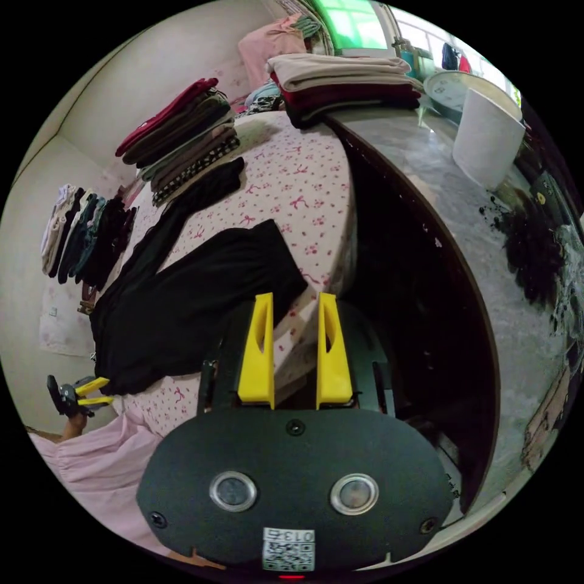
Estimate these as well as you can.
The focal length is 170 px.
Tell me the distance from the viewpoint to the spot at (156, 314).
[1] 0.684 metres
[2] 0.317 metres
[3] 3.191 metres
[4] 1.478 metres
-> 2
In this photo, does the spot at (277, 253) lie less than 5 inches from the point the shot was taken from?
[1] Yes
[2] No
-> 2
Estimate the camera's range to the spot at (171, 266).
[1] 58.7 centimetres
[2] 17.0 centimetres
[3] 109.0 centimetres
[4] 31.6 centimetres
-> 4
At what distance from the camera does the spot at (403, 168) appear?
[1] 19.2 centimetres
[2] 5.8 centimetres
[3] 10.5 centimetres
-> 1
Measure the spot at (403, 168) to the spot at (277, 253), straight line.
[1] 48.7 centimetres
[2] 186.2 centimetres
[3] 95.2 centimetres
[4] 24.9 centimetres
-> 4
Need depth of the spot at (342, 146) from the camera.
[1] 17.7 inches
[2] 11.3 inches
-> 2
